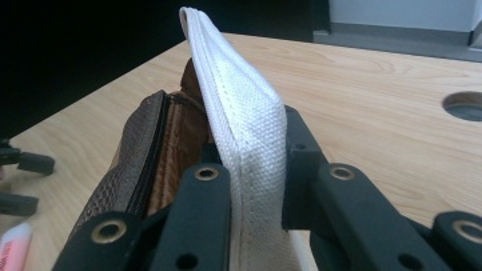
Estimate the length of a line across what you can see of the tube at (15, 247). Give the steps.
True span: about 2.5 cm
Edges: (0, 244), (27, 251)
Apparent span = sqrt((27 - 0)^2 + (251 - 244)^2) = 28 px
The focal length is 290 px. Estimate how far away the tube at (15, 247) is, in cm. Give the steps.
Depth = focal length * true span / apparent span = 290 * 2.5 / 28 = 25.9 cm
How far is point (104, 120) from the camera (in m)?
0.47
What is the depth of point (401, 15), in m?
1.57
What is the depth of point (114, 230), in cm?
5.6
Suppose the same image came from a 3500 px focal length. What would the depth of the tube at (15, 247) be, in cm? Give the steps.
Depth = focal length * true span / apparent span = 3500 * 2.5 / 28 = 312.5 cm
